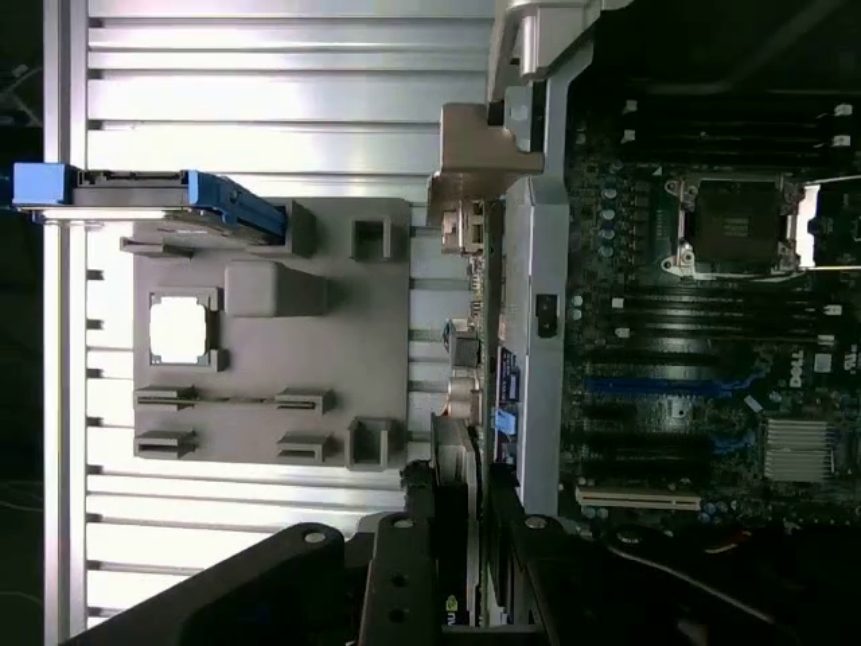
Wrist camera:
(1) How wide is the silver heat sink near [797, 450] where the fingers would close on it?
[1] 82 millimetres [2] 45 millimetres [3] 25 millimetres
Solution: [2]
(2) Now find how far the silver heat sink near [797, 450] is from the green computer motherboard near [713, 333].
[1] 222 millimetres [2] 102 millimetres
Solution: [2]
